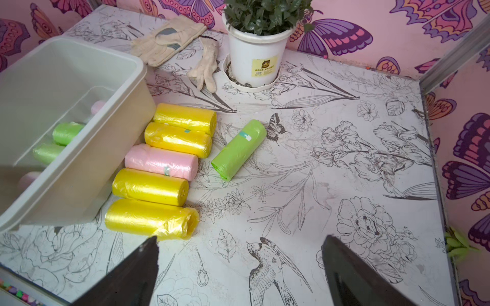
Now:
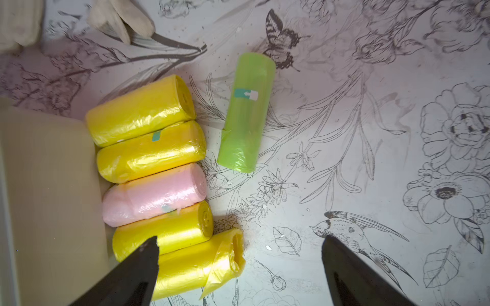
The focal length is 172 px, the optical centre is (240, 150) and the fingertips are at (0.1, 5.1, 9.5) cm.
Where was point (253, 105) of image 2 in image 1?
[246, 142]
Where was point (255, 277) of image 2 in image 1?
[188, 263]
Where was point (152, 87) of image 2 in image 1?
[199, 110]
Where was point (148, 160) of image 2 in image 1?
[173, 140]
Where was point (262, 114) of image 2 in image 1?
[248, 151]
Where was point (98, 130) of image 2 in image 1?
[159, 112]
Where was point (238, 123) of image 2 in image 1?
[233, 146]
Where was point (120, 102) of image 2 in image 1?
[179, 107]
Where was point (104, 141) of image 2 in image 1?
[158, 119]
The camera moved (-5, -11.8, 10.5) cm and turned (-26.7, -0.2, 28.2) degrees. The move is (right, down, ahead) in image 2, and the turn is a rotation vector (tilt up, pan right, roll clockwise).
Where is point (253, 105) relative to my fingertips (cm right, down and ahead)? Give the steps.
In image 1: (246, 142)
Lens distortion: small
With the camera's turn undone = (246, 142) rotated by (26.7, 0.2, -28.2) degrees = (221, 54)
Shift in y = 54 − 105 = -51 px
Pixels from centre = 54 − 150 = -96 px
Depth = (focal length × move down − pixels from centre × move ahead) / shift = (172 × (-11.8) − (-96) × 10.5) / (-51) = (-2029.6 − (-1008)) / (-51) = -1021.6 / (-51) = 20.0 cm
Right of the camera ≈ 1.5 cm
Down from the camera ≈ -4.9 cm
From the fingertips = (right, down, depth) − fingertips = (1.5, -4.9, 20.0) − (0.1, 5.1, 9.5) = (1.4, -10.0, 10.5) cm
Between the fingers? no
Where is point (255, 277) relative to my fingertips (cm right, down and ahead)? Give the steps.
In image 1: (188, 263)
Lens distortion: small
With the camera's turn undone = (188, 263) rotated by (26.7, 0.2, -28.2) degrees = (229, 181)
Shift in y = 181 − 277 = -96 px
Pixels from centre = 181 − 150 = 31 px
Depth = (focal length × move down − pixels from centre × move ahead) / shift = (172 × (-11.8) − 31 × 10.5) / (-96) = (-2029.6 − 325.5) / (-96) = -2355.1 / (-96) = 24.5 cm
Right of the camera ≈ 2.1 cm
Down from the camera ≈ 16.8 cm
From the fingertips = (right, down, depth) − fingertips = (2.1, 16.8, 24.5) − (0.1, 5.1, 9.5) = (2.0, 11.7, 15.0) cm
Between the fingers? no
